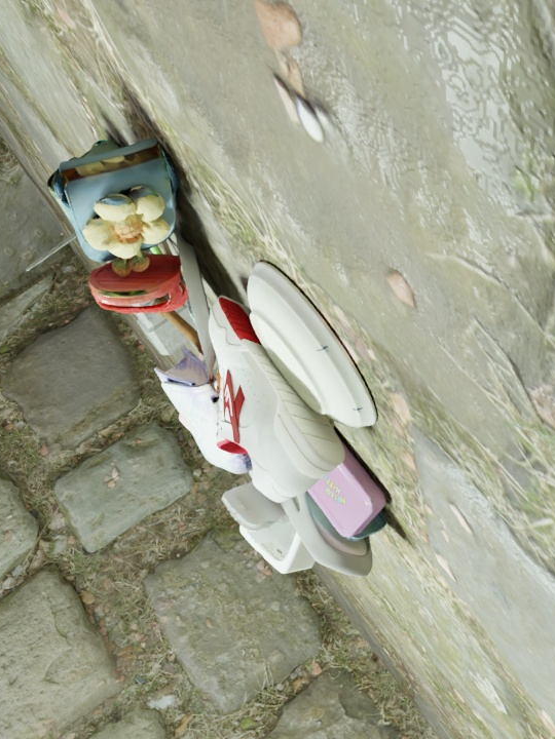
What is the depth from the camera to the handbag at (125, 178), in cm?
98.5
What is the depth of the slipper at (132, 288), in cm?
109.2
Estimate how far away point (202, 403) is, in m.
1.242
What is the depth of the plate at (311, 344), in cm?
86.5
